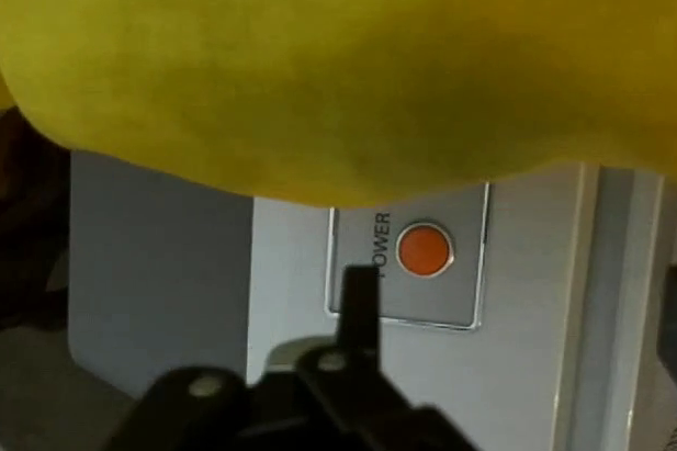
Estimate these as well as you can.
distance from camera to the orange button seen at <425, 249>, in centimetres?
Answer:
24.4cm
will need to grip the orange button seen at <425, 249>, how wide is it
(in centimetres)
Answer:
1.7cm
